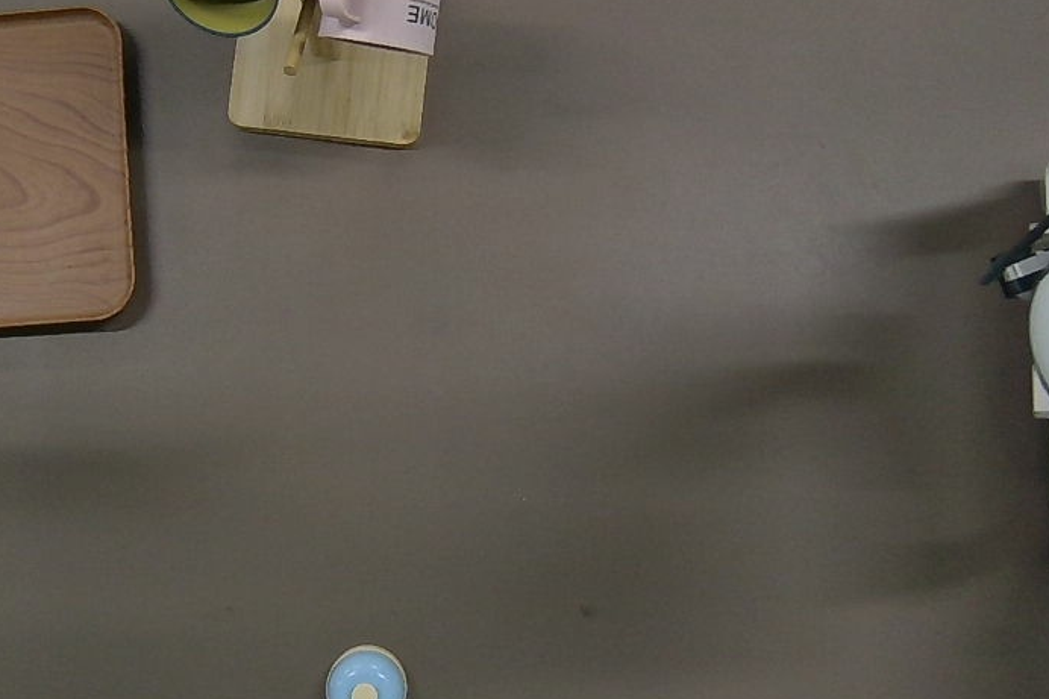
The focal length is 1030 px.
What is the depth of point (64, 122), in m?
0.860
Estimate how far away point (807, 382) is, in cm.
85.1
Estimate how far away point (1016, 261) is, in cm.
62.2
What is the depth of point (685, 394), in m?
0.849
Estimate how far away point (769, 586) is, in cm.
83.9
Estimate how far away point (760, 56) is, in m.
0.880
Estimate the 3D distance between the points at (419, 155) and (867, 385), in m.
0.418
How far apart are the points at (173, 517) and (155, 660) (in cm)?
11.5
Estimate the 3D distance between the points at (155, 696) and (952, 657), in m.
0.646
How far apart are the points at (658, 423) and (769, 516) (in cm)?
11.7
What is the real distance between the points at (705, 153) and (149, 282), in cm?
48.0
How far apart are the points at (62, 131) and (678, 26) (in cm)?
52.7
